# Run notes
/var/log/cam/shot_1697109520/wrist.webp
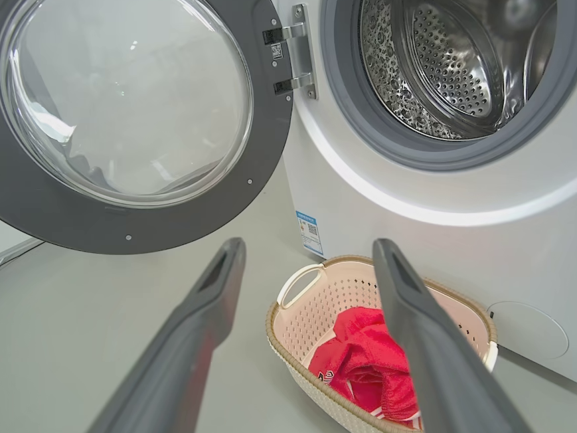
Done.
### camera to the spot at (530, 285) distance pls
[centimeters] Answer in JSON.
{"value_cm": 41.6}

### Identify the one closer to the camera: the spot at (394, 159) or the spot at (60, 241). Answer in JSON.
{"value": "spot at (60, 241)"}

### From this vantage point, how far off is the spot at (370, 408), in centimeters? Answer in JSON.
{"value_cm": 46.4}

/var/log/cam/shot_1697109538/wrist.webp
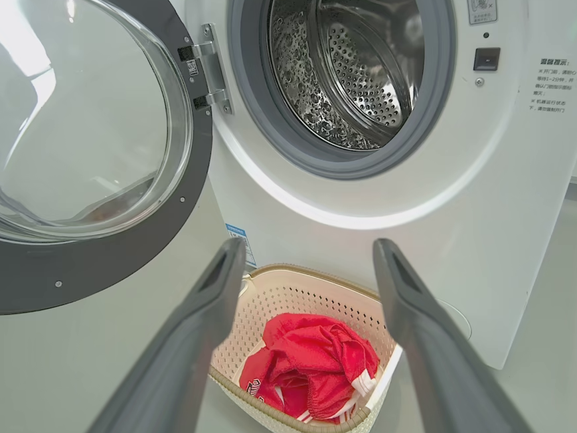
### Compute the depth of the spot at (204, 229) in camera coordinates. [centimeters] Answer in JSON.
{"value_cm": 98.0}

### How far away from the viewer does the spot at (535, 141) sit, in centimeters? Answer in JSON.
{"value_cm": 30.1}

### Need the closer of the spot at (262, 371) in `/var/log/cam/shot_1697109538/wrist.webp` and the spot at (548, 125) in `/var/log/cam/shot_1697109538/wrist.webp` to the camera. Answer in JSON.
{"value": "spot at (548, 125) in `/var/log/cam/shot_1697109538/wrist.webp`"}

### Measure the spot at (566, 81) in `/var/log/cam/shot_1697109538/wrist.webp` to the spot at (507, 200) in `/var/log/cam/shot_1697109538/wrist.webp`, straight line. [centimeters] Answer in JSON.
{"value_cm": 12.6}

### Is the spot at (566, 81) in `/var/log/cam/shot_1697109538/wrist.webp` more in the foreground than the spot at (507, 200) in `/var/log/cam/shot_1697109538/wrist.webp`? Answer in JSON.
{"value": true}

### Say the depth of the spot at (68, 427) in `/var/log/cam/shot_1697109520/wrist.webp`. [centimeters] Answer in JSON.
{"value_cm": 55.6}

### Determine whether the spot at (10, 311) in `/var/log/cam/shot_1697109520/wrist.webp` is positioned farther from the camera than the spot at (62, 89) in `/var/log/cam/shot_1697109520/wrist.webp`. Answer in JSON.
{"value": true}

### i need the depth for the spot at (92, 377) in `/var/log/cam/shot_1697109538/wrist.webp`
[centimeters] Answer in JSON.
{"value_cm": 62.2}

